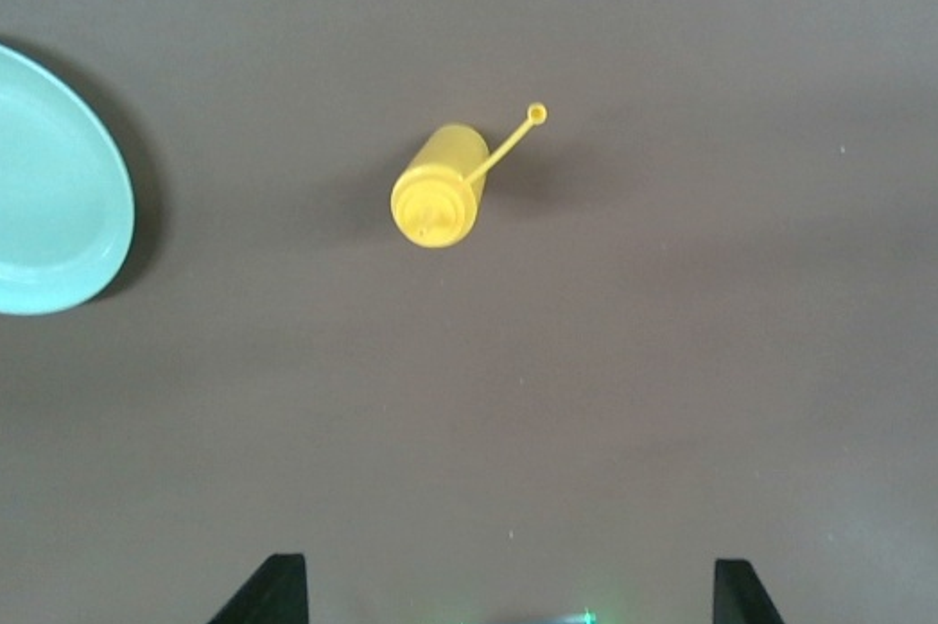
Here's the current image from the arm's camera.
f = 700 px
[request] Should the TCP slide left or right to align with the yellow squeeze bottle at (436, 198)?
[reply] The answer is left.
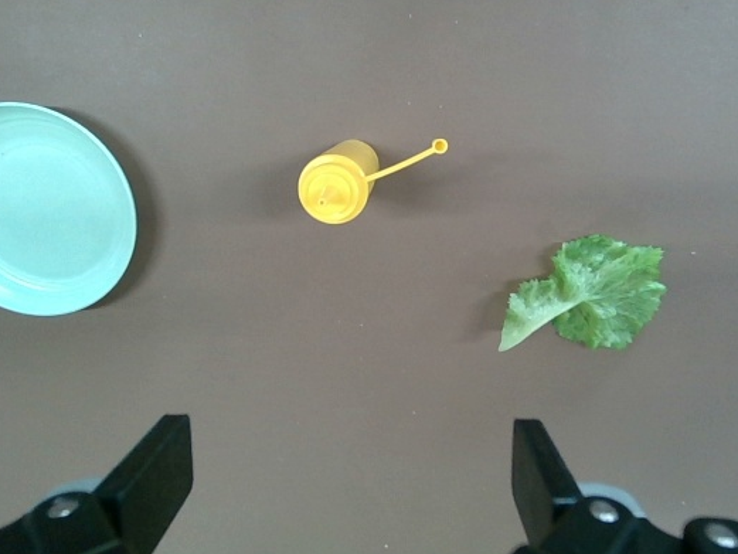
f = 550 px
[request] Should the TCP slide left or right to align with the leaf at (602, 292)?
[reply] The answer is right.
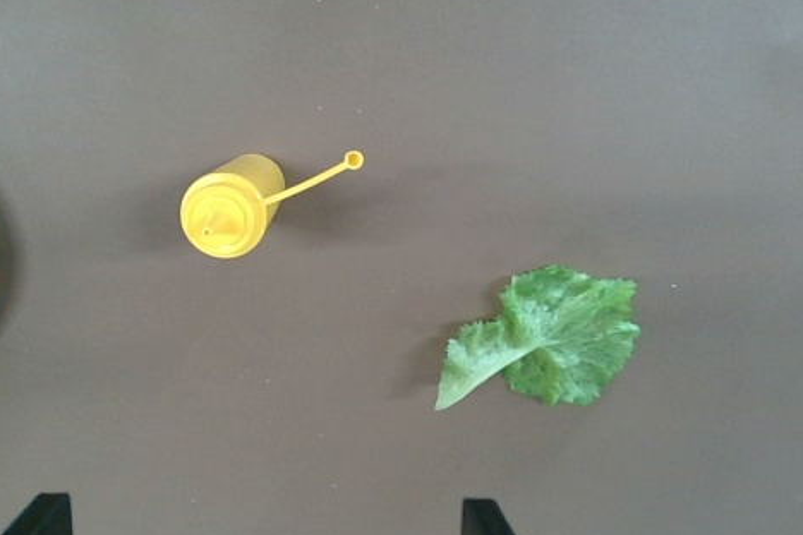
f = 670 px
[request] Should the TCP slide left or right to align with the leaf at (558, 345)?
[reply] The answer is right.
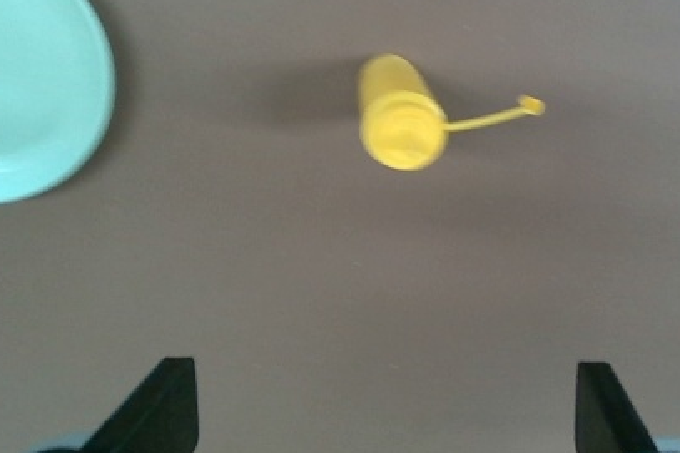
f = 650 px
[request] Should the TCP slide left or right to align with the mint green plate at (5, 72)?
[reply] The answer is left.
